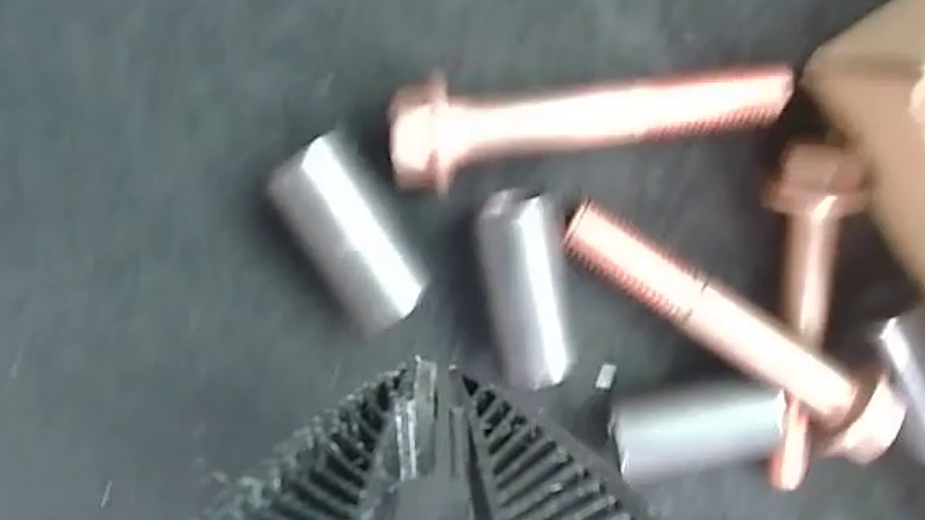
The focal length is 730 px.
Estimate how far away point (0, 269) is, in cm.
16.1
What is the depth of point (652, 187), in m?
0.157
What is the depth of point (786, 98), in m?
0.147
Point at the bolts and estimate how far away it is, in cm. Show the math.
Location: (588, 115)
Edge pixels: (389, 136), (769, 122)
Apparent size = sqrt((769 - 389)**2 + (136 - 122)**2) = 380 px
True size ~ 7.7 cm
Distance from the camera = focal length * true size / apparent size = 730 * 7.7 / 380 = 14.8 cm
